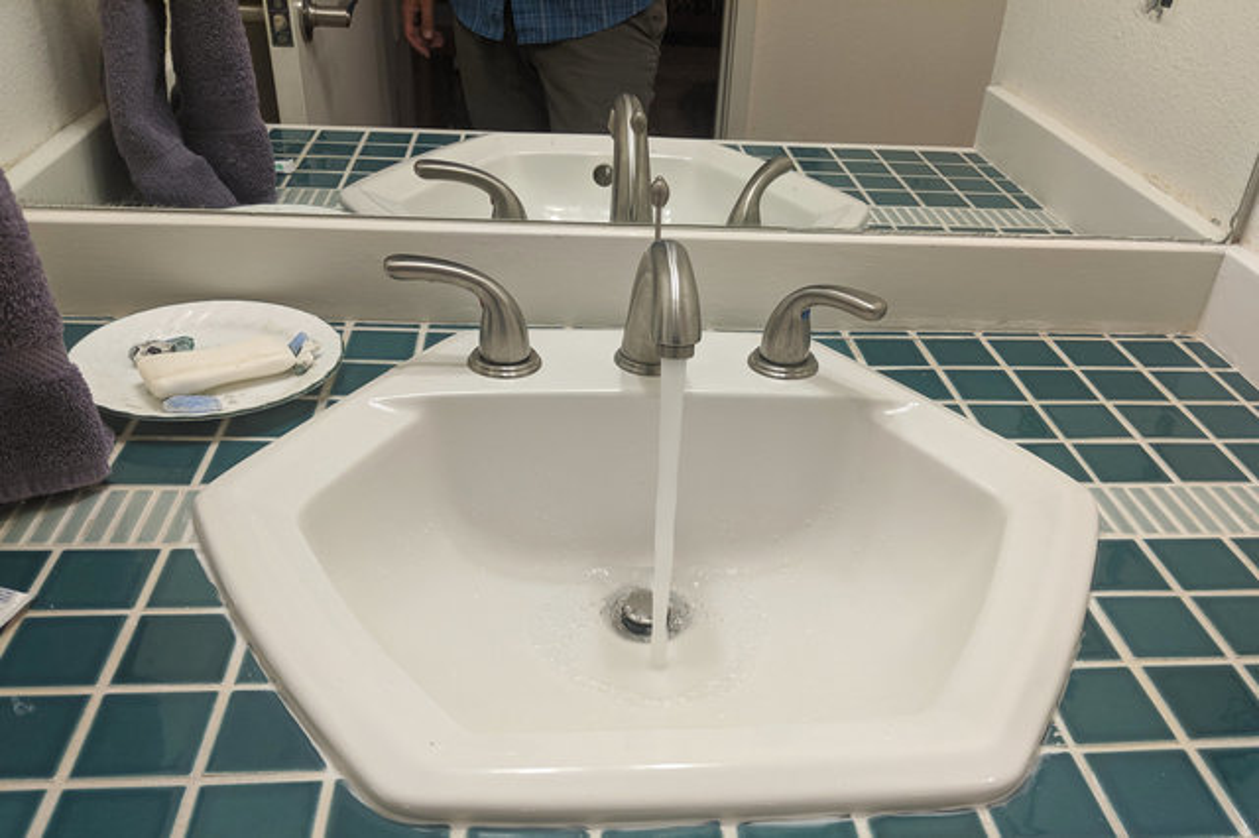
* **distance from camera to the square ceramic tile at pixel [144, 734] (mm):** 659
